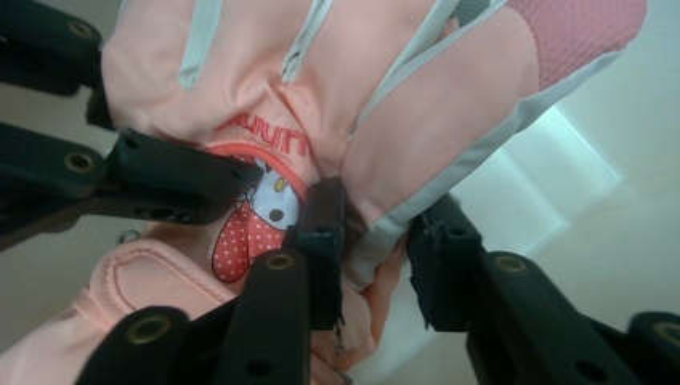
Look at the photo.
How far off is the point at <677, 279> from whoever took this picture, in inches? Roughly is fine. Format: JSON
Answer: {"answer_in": 8}
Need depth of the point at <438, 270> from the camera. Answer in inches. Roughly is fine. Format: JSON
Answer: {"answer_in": 3}
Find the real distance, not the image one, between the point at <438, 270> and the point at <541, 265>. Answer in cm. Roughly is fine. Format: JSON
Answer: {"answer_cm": 16}
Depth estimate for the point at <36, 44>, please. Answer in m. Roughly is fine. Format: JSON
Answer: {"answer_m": 0.09}
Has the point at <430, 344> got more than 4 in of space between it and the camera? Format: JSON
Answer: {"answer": true}
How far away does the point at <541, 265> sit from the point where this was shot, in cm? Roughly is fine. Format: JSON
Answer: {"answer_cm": 20}
